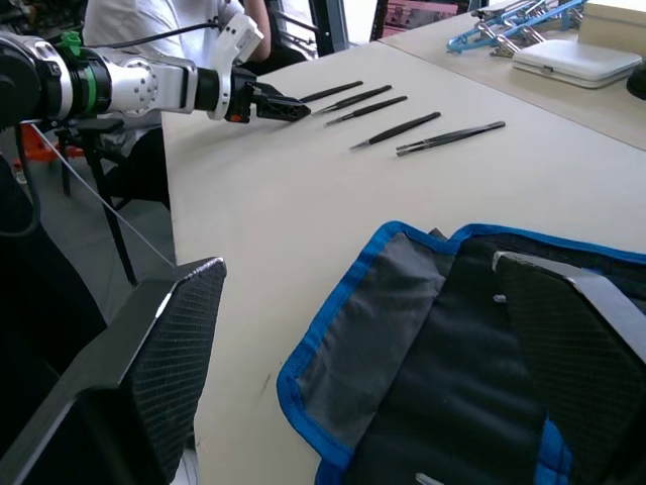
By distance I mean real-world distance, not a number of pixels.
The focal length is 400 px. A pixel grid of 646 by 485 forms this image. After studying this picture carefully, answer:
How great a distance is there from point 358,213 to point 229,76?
10.33 inches

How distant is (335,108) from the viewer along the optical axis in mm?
529

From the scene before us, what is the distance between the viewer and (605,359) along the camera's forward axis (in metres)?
0.064

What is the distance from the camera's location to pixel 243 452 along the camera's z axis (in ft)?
0.663

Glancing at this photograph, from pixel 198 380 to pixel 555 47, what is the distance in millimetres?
576

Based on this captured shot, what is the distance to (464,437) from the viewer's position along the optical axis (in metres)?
0.182

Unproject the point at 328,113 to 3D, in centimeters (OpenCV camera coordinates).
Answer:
(1.0, -17.0, 52.7)

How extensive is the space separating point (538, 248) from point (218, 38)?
436 mm

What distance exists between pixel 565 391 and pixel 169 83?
481 millimetres

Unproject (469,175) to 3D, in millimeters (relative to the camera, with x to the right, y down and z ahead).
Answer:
(133, -59, 353)

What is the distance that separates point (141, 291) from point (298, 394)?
0.548 feet

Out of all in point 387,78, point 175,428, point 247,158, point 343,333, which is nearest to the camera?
point 175,428

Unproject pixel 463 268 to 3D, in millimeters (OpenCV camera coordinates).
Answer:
(94, 17, 261)

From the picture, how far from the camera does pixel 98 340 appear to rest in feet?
0.207

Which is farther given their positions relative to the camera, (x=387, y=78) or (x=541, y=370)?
(x=387, y=78)

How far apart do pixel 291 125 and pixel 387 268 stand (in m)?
0.316

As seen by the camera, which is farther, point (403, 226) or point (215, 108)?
point (215, 108)

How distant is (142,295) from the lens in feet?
0.237

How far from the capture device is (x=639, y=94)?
15.45 inches

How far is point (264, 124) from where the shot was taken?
543 millimetres

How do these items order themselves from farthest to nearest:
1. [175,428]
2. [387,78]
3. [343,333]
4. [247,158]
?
[387,78] > [247,158] > [343,333] > [175,428]

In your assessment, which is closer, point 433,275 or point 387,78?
point 433,275

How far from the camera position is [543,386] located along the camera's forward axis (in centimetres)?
8.2
